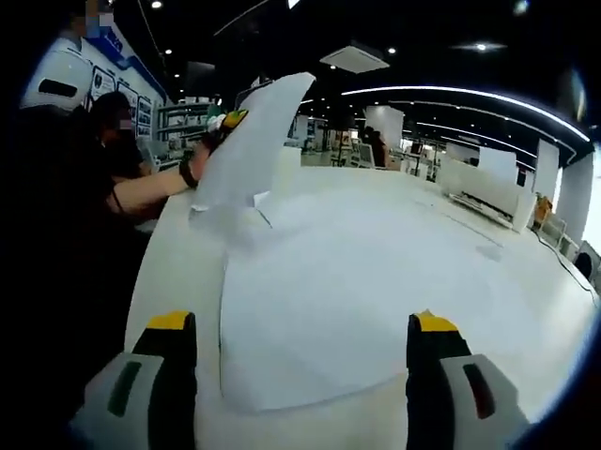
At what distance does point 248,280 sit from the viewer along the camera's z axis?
0.159 m

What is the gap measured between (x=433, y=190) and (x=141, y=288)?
2.814 ft

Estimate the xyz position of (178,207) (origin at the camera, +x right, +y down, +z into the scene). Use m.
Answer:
(-0.219, -0.035, 0.304)

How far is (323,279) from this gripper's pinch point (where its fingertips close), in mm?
41

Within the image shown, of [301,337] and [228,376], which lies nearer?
[228,376]

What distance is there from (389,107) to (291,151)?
15.419 ft

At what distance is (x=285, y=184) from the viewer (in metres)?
0.475

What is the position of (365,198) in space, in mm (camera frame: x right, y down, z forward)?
(142, -65, 417)

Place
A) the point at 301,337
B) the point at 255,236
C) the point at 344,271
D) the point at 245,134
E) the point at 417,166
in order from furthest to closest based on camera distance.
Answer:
the point at 417,166, the point at 245,134, the point at 255,236, the point at 344,271, the point at 301,337

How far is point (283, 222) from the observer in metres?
0.268

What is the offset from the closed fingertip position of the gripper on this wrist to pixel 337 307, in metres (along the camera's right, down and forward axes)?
(0.016, 0.005, 0.009)

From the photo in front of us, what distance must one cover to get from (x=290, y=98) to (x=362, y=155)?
3.282 m

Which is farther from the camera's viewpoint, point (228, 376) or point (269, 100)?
point (269, 100)

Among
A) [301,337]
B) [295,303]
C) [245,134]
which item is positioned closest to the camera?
[301,337]

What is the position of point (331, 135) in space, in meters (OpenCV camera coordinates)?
(0.781, -2.416, 4.746)

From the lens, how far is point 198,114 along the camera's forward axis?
372.2 centimetres

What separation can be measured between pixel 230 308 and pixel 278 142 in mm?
187

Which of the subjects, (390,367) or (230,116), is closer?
(390,367)

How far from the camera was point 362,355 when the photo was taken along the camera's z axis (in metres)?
0.099

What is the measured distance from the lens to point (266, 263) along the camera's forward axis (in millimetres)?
182

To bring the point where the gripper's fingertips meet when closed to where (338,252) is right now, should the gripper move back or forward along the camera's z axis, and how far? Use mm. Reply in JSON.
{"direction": "forward", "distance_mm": 80}

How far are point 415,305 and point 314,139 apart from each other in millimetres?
5381

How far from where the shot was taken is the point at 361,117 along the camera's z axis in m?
4.881

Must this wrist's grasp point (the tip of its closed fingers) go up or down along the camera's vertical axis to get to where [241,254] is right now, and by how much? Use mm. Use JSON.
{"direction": "up", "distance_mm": 28}

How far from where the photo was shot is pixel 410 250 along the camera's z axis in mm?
220

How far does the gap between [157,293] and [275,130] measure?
0.224 meters

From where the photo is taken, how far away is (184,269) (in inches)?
6.38
